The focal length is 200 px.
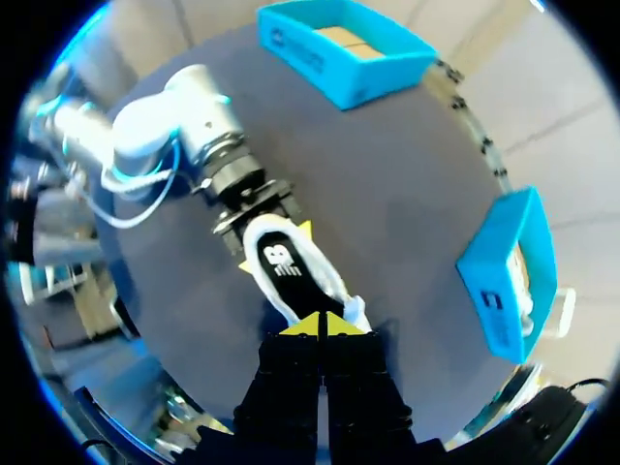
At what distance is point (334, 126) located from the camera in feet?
1.205

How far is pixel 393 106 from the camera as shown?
1.305 ft

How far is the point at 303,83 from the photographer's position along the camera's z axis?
1.210ft

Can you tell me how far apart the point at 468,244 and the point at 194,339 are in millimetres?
615

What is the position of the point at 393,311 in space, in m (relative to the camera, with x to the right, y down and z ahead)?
(0.131, 0.137, 0.350)

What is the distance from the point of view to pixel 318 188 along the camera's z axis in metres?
0.350

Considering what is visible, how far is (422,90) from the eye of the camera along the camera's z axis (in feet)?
1.393

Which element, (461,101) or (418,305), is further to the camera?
(461,101)

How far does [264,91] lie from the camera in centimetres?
35.4

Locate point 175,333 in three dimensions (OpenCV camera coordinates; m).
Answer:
(-0.284, 0.183, 0.283)

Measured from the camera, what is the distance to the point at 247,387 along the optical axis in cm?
29.4

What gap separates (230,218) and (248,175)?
84 mm

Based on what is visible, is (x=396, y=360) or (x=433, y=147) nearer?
(x=396, y=360)

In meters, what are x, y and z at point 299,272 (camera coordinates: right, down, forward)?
(-0.035, 0.050, 0.293)

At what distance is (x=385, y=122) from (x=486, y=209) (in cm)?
35.3

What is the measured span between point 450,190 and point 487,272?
0.206 m

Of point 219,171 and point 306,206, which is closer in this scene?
point 219,171

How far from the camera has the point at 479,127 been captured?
138.3 centimetres

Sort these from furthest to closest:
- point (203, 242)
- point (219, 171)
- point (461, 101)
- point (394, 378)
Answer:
1. point (461, 101)
2. point (394, 378)
3. point (203, 242)
4. point (219, 171)

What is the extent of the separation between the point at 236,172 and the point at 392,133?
1.131 ft

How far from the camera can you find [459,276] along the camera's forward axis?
14.99 inches

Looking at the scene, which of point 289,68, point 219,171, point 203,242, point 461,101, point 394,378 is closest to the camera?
point 219,171

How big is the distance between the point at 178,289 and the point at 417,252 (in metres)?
0.456
